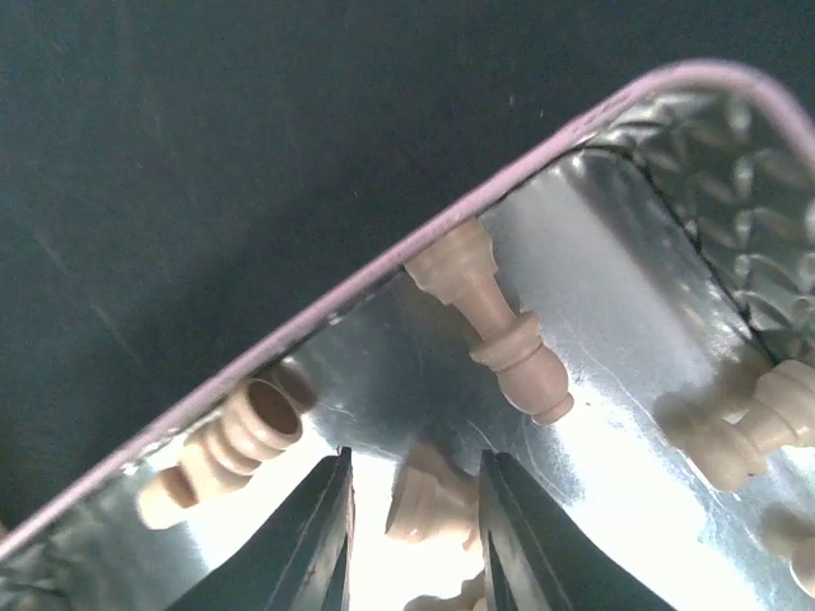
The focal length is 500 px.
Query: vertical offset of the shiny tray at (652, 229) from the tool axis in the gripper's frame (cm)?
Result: up 4.1 cm
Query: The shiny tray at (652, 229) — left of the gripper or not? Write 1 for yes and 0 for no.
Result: 0
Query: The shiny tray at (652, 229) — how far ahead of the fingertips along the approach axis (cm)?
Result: 2.9 cm
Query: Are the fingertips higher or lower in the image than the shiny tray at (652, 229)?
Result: lower
